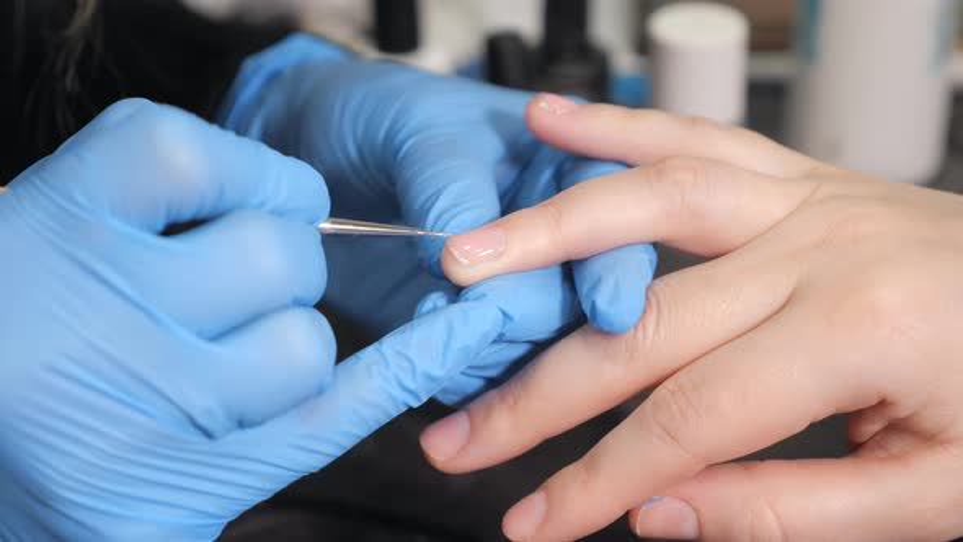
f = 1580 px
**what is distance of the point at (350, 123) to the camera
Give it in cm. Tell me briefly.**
Looking through the camera, the point at (350, 123) is about 37.3 cm away.

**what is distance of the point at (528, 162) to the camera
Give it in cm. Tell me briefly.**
Looking through the camera, the point at (528, 162) is about 37.2 cm away.

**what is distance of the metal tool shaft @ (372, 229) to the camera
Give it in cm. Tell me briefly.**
Looking through the camera, the metal tool shaft @ (372, 229) is about 32.2 cm away.

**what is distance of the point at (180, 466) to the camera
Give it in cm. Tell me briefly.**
Looking through the camera, the point at (180, 466) is about 29.8 cm away.

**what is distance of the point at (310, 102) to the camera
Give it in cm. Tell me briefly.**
Looking through the camera, the point at (310, 102) is about 38.5 cm away.

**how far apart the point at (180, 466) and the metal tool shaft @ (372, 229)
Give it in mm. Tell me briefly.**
Straight-line distance, the point at (180, 466) to the metal tool shaft @ (372, 229): 62 mm.

